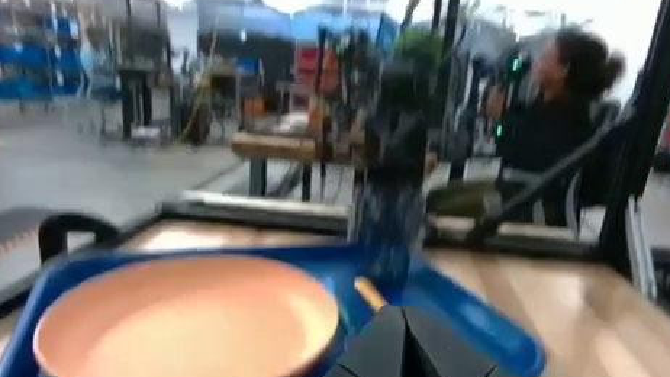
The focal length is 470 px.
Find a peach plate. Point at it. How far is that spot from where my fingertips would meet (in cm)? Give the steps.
Where the fingertips would meet: at (406, 328), depth ≈ 11.0 cm
Peach plate: at (183, 335), depth ≈ 44.2 cm
Ahead = object depth - fingertip depth = 44.2 - 11.0 = 33.2 cm
Right of the fingertips ≈ -18.0 cm
Down from the fingertips ≈ 6.6 cm
Total distance = √(ahead² + right² + down²) = √(33.2² + (-18.0)² + 6.6²) = 38.3 cm
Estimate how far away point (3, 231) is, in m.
2.829
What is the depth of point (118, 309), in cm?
46.0
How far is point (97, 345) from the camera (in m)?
0.410
